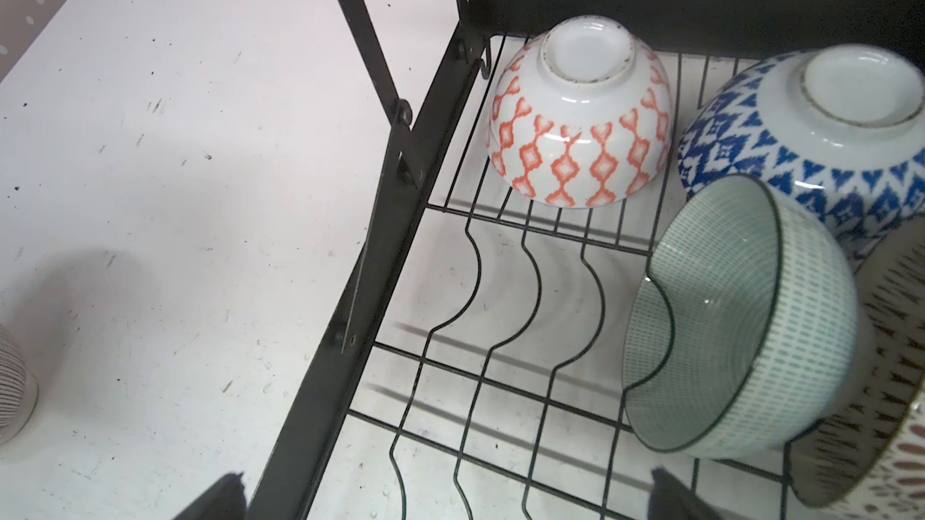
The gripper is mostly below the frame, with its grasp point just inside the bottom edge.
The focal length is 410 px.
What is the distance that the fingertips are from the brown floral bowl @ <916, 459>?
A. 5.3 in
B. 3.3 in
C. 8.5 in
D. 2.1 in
A. 5.3 in
